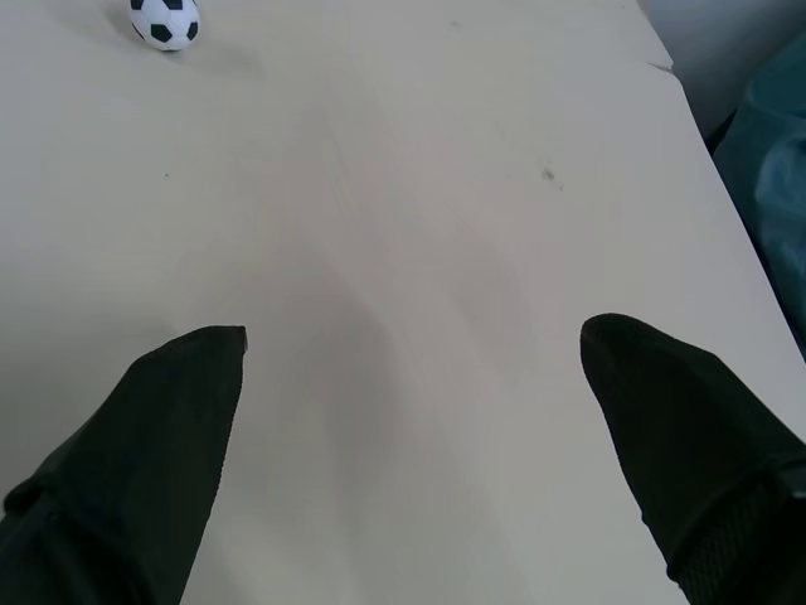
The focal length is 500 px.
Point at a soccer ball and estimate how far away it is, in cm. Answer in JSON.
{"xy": [166, 24], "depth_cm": 16.3}
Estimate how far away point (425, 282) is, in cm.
16.1
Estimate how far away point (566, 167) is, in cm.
23.2
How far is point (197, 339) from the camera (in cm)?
8.5
